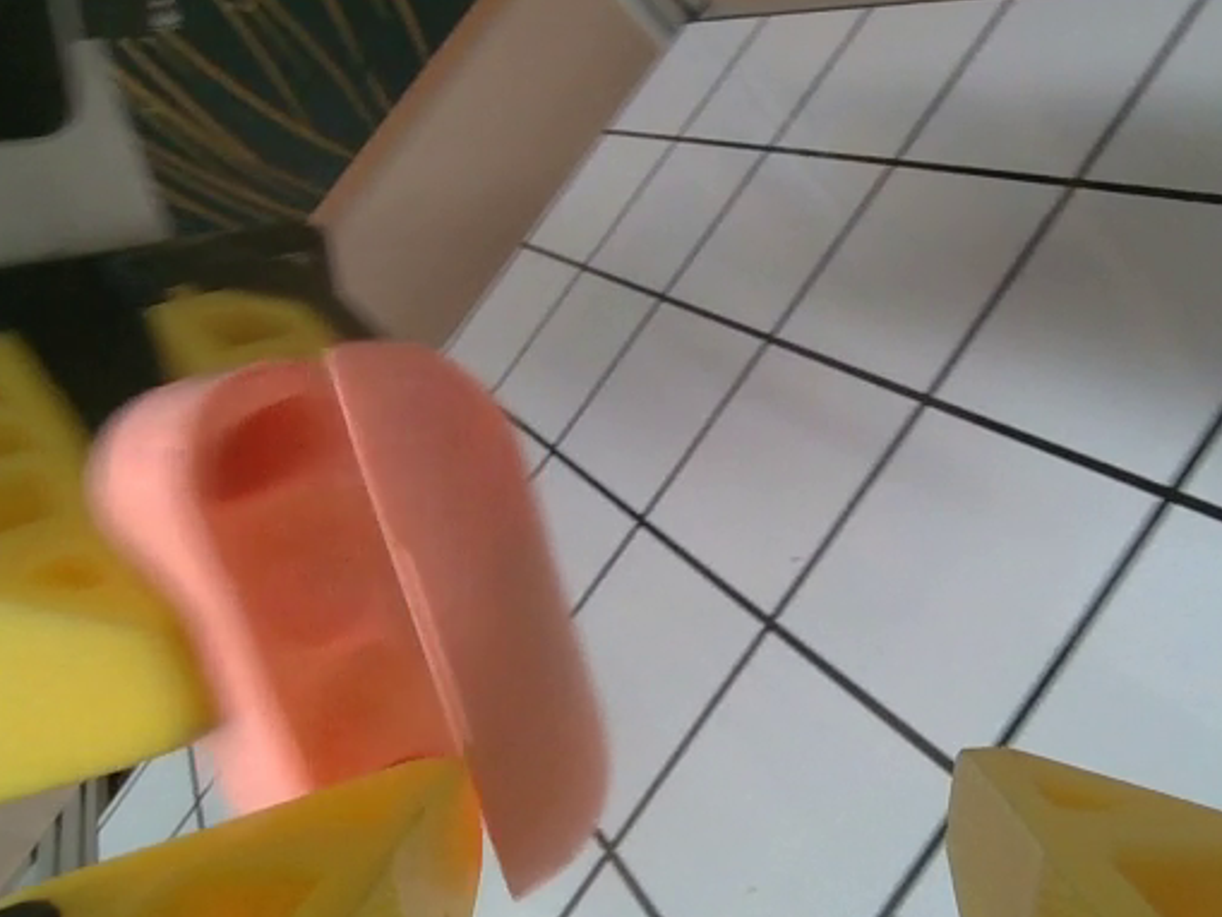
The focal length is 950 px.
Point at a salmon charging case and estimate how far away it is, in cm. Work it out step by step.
Pixel: (334, 517)
Edges: (210, 681), (554, 573)
Apparent span = √((554 - 210)² + (681 - 573)²) = 361 px
Real span ≈ 3.5 cm
Depth = focal length × real span / apparent span = 950 × 3.5 / 361 = 9.2 cm
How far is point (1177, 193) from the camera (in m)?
0.322
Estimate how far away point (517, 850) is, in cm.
9.6
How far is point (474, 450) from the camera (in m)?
0.094
